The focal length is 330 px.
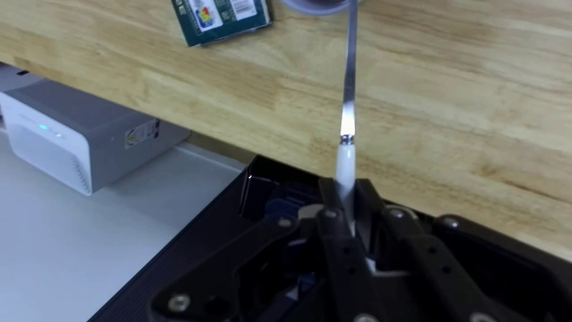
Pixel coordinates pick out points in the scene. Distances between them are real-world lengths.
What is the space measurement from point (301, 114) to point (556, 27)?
250mm

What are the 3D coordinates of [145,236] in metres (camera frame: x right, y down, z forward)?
(-0.442, 0.231, 1.021)

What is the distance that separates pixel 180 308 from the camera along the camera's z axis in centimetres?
8.2

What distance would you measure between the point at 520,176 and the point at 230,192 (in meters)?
0.996

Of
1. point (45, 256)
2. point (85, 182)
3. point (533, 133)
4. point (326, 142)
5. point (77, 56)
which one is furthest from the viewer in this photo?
point (85, 182)

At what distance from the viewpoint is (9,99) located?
973mm

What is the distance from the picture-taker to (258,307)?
0.345 ft

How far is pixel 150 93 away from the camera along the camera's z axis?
0.481 m

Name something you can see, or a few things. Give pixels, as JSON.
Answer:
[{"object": "long-handled spoon", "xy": [347, 121]}]

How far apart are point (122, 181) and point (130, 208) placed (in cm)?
14.5

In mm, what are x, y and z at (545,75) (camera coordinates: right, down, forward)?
(230, -78, 294)

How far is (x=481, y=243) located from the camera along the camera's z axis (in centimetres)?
10.8

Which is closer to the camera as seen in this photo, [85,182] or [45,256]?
[45,256]

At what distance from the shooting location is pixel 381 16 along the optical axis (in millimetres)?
322

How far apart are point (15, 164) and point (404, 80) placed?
55.25 inches

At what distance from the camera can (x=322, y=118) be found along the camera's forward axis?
0.395 metres

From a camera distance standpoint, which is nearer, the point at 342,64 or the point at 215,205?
the point at 342,64

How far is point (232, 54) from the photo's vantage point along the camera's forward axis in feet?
1.316
